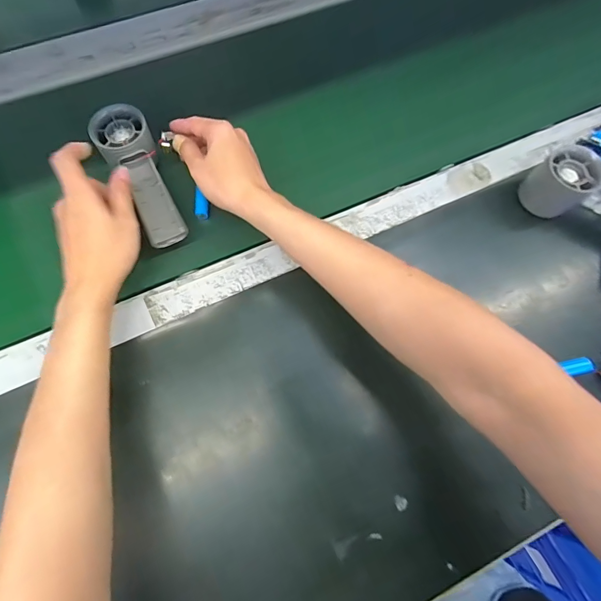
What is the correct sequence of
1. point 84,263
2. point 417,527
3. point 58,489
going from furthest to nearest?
point 417,527 > point 84,263 > point 58,489

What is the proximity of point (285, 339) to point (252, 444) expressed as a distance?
9.9 cm

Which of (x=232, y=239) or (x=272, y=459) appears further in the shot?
(x=232, y=239)

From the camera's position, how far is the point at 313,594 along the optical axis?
0.314 metres

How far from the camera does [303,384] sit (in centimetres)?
36.1

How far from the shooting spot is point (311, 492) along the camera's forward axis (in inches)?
13.29

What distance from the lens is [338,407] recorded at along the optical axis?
0.358 metres

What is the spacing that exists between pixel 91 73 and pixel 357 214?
39.0 cm

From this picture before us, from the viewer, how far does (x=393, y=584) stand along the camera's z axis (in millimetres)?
315

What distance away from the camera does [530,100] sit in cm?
139.3

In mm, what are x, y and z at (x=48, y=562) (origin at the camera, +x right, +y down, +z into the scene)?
(-143, 147, 210)

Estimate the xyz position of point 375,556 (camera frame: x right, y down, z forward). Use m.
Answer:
(0.060, 0.209, 0.322)

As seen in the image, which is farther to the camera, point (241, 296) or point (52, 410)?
point (241, 296)

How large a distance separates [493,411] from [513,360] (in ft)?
0.120

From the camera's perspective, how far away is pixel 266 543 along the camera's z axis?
1.060 feet

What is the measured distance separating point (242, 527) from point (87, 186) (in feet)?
1.058

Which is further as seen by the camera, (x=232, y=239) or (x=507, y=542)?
(x=232, y=239)

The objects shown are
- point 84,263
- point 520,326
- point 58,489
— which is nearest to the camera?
point 58,489

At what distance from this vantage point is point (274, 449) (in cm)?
34.4

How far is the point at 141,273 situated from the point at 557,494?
0.385 meters

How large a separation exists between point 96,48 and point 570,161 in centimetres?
57.4

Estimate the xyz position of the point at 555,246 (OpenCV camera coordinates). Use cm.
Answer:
(27.6, -6.1, 42.4)

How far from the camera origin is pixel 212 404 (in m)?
0.347
